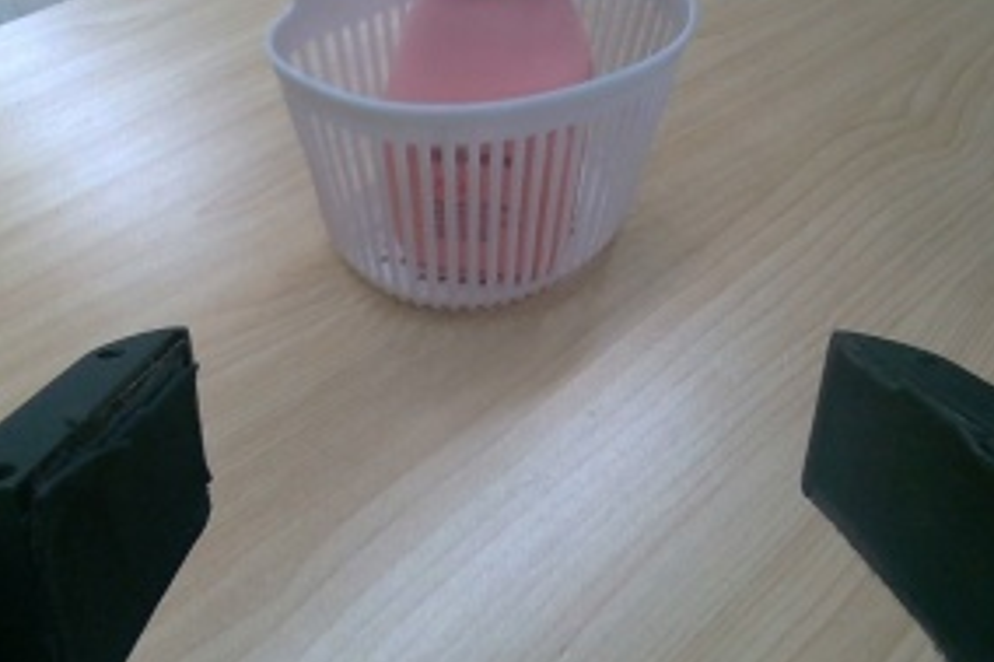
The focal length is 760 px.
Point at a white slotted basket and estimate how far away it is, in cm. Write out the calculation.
Position in the image: (477, 194)
Endpoints: (299, 134), (652, 134)
Apparent size = 652 − 299 = 353 px
True size ≈ 11.9 cm
Distance from the camera = focal length × true size ÷ apparent size = 760 × 11.9 ÷ 353 = 25.6 cm
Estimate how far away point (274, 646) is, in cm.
22.3
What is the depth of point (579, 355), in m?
0.284
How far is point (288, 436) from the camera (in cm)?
26.5
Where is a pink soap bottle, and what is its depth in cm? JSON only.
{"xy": [491, 40], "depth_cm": 22.7}
